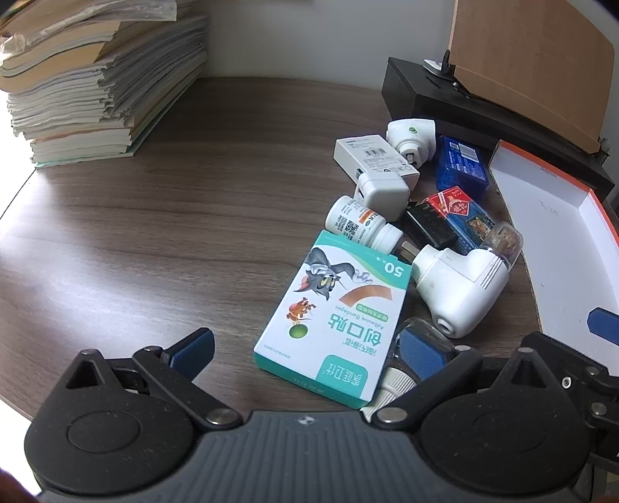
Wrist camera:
| distance from camera to the bandage box at pixel (332,317) | 0.167 m |
| nearer to lens (the spot at pixel (293,188) / the desk at pixel (174,231)) | the desk at pixel (174,231) |
| the spot at pixel (280,222)-to-spot at pixel (172,133) depth gap | 0.079 m |
| distance from camera to the spot at pixel (385,171) | 0.264 m |
| closer one (the spot at pixel (426,372), the spot at pixel (147,164)) | the spot at pixel (426,372) |
| the spot at pixel (252,247) range from camera | 0.230 m |
| the desk at pixel (174,231) / the bandage box at pixel (332,317) distance | 0.158 m |
| true distance the spot at pixel (252,247) to the spot at pixel (280,222) | 0.036 m |
